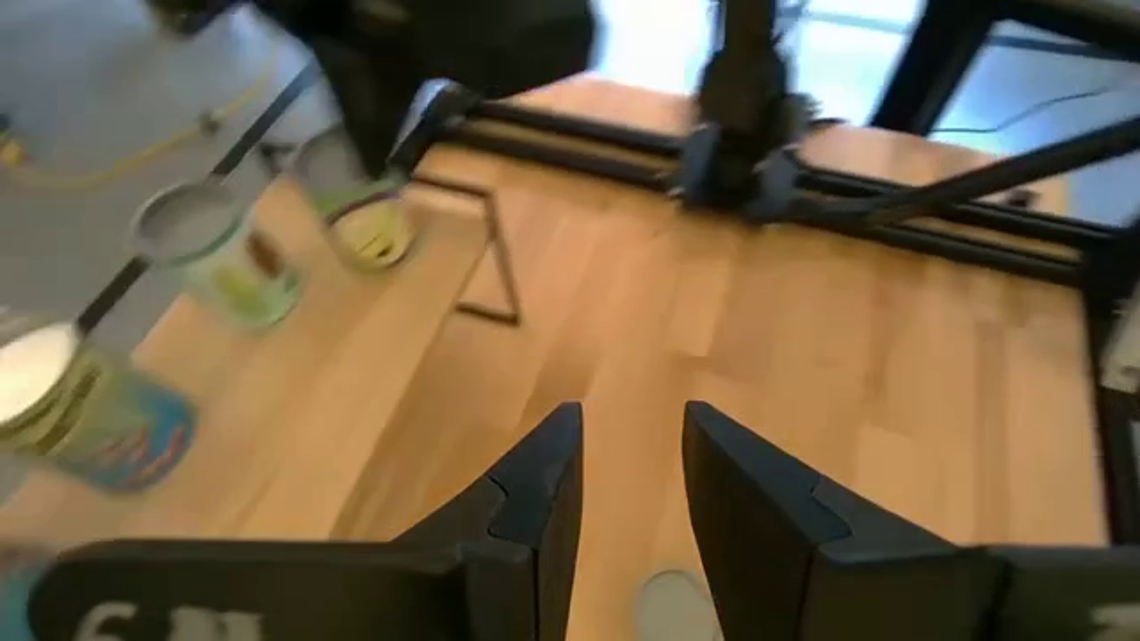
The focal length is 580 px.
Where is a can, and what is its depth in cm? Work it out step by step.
Location: (93, 419)
Edges: (58, 470), (106, 351)
Size in the image = sqrt((106 - 58)**2 + (470 - 351)**2) = 128 px
Actual size ~ 6.7 cm
Depth = focal length * actual size / size in the image = 580 * 6.7 / 128 = 30.4 cm
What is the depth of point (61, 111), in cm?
216.5
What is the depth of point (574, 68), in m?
0.196
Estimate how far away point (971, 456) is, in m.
0.481
